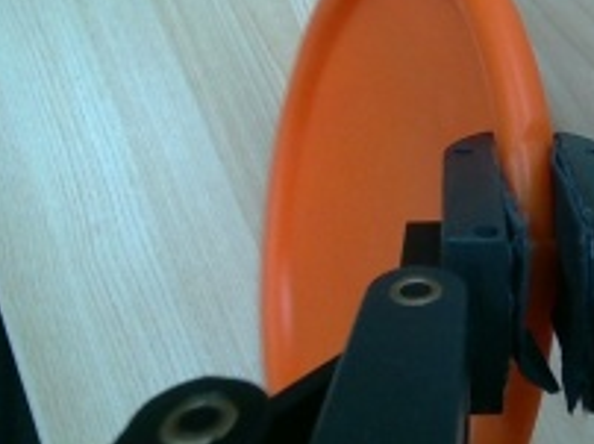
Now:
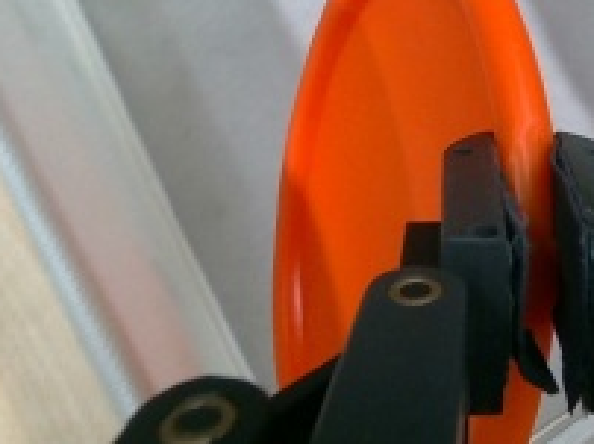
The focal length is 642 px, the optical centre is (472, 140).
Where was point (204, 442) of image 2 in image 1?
on the gripper
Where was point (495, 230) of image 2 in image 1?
on the gripper
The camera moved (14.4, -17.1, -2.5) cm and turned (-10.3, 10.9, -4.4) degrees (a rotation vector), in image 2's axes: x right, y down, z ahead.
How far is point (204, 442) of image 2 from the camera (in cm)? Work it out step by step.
Same point in image 1: it moves with the camera, so can't triangulate
Depth by eye ≈ 5.4 cm
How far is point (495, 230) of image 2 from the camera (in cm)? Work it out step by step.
Same point in image 1: it moves with the camera, so can't triangulate
Depth by eye ≈ 8.1 cm
